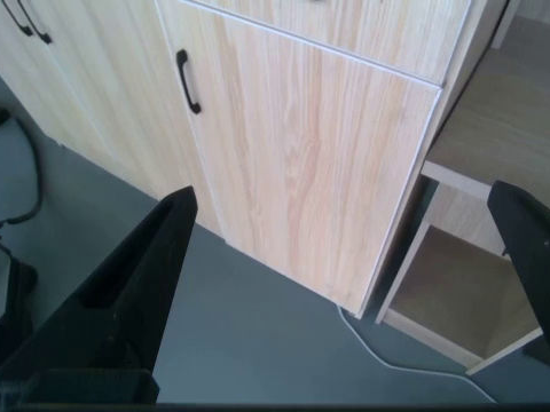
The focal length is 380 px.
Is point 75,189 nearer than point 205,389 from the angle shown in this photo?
No

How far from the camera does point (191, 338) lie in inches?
40.90

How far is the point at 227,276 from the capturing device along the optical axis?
3.742 ft

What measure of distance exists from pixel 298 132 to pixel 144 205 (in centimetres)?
85.8

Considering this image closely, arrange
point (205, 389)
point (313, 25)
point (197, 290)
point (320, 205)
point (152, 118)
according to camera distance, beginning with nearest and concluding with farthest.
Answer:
point (313, 25)
point (320, 205)
point (152, 118)
point (205, 389)
point (197, 290)

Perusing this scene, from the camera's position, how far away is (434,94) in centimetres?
41.5

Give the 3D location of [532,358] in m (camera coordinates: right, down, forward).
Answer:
(0.710, 0.422, 0.975)

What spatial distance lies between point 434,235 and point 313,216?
49.8 cm

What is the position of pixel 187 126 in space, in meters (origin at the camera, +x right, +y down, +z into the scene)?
(-0.167, -0.154, 0.760)

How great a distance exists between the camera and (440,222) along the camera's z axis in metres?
0.57

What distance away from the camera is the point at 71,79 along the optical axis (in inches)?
35.77

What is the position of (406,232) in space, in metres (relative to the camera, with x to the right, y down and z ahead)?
(0.270, 0.056, 0.750)

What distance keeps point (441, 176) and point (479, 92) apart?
0.18 metres

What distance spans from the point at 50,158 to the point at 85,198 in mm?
250

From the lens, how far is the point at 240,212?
0.90 m

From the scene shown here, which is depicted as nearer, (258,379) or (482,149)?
(482,149)

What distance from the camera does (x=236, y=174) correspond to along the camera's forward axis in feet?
2.57

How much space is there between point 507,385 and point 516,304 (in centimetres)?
27.3

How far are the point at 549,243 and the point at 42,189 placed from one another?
1532 millimetres

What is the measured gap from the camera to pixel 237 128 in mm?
667

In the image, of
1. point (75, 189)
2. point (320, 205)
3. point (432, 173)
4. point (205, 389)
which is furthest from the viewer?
point (75, 189)

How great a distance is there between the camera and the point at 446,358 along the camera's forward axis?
3.185 feet

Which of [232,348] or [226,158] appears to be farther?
[232,348]
